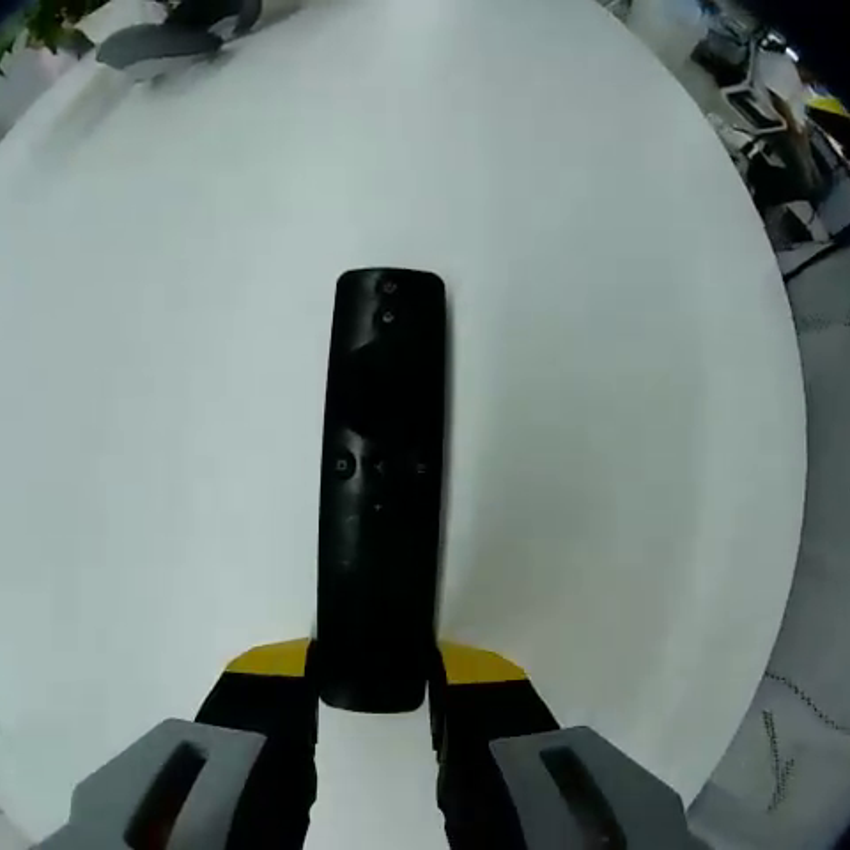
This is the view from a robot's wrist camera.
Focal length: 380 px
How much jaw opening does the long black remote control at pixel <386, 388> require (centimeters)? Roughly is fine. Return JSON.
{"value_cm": 4}
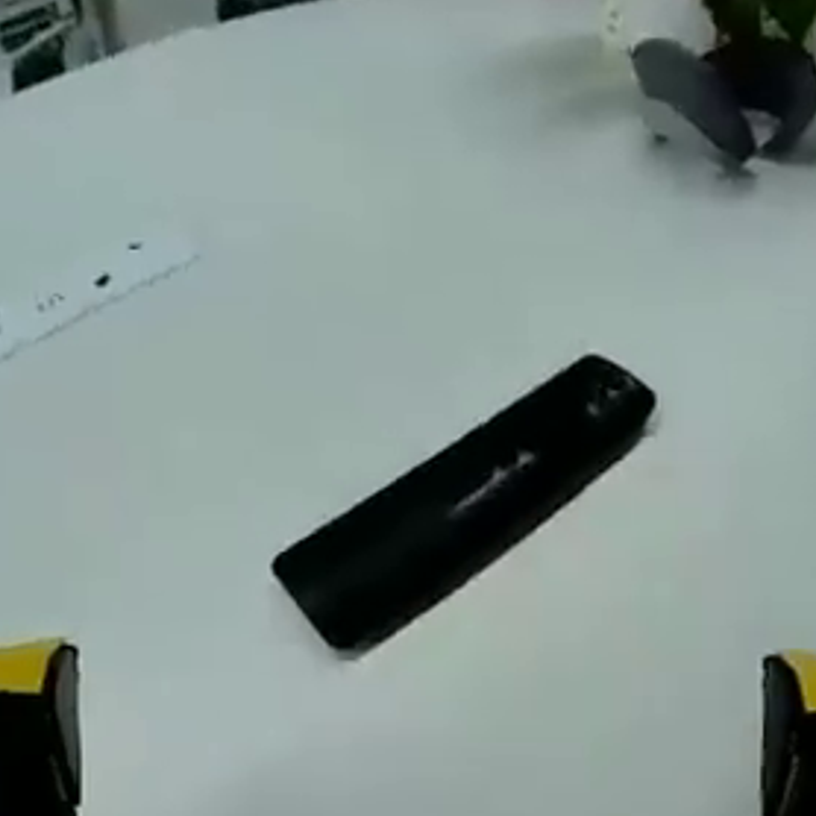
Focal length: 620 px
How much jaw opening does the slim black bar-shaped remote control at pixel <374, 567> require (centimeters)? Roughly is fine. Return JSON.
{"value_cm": 4}
